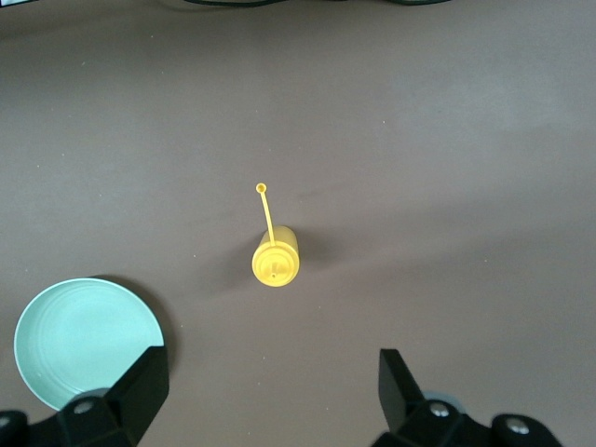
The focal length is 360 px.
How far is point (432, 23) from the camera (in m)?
0.480
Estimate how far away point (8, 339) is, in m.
0.506
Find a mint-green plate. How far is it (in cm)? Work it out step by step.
Position in the image: (86, 328)
Opposite edges: (24, 380), (132, 293)
Apparent size = sqrt((132 - 24)**2 + (380 - 293)**2) = 139 px
True size ~ 18.8 cm
Depth = focal length * true size / apparent size = 360 * 18.8 / 139 = 48.7 cm
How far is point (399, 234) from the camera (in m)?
0.506
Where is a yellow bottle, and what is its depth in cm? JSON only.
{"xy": [276, 261], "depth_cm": 35.2}
